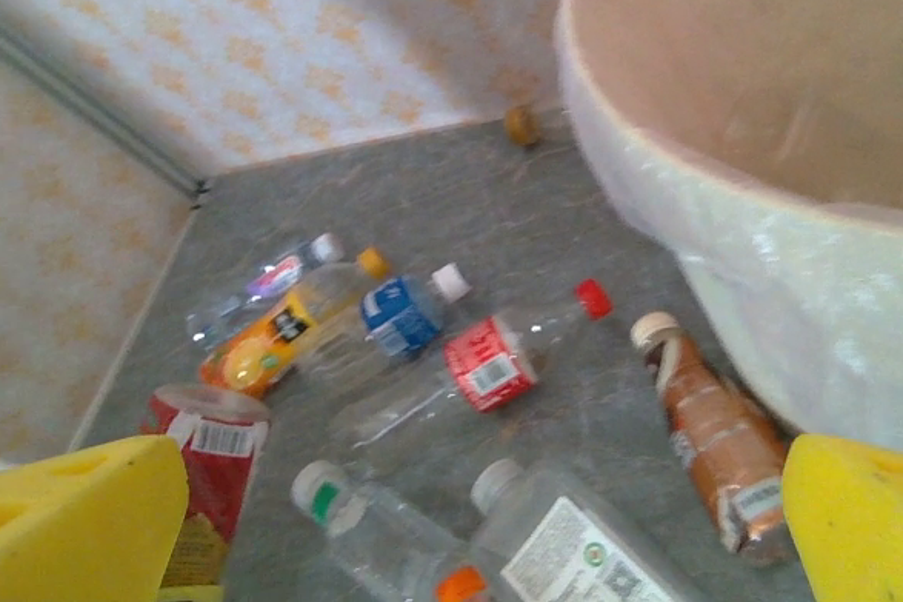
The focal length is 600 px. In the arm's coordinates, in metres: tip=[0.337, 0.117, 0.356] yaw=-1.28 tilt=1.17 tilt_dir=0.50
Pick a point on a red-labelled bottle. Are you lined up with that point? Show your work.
Red-labelled bottle: at (497, 357)
Where the gripper would land if it went straight down: below the picture
Gap right in the picture ≈ -0.125 m
Gap up in the picture ≈ 0.172 m
Picture right, in the arm's axes = (cos(yaw), sin(yaw)) = (cos(-1.28), sin(-1.28)) = (0.287, -0.958)
Picture up, in the arm's axes = (-sin(yaw), cos(yaw)) = (0.958, 0.287)
Move = gap right · picture right + gap up · picture up = -0.125 · (0.287, -0.958) + 0.172 · (0.958, 0.287) = (0.129, 0.169) m
Goal = tip + move = (0.337, 0.117) + (0.129, 0.169) = (0.466, 0.286) m
Length of the move = √(0.129² + 0.169²) = 0.213 m
Lined up (within 0.02 m)? 0.213 ≥ 0.02, so no
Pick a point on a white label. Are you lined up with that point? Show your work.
White label: at (217, 438)
Where the gripper would land if it went straight down: below the picture
Gap right in the picture ≈ -0.252 m
Gap up in the picture ≈ 0.095 m
Picture right, in the arm's axes = (cos(yaw), sin(yaw)) = (cos(-1.28), sin(-1.28)) = (0.287, -0.958)
Picture up, in the arm's axes = (-sin(yaw), cos(yaw)) = (0.958, 0.287)
Move = gap right · picture right + gap up · picture up = -0.252 · (0.287, -0.958) + 0.095 · (0.958, 0.287) = (0.019, 0.269) m
Goal = tip + move = (0.337, 0.117) + (0.019, 0.269) = (0.356, 0.386) m
Length of the move = √(0.019² + 0.269²) = 0.270 m
Lined up (within 0.02 m)? 0.270 ≥ 0.02, so no
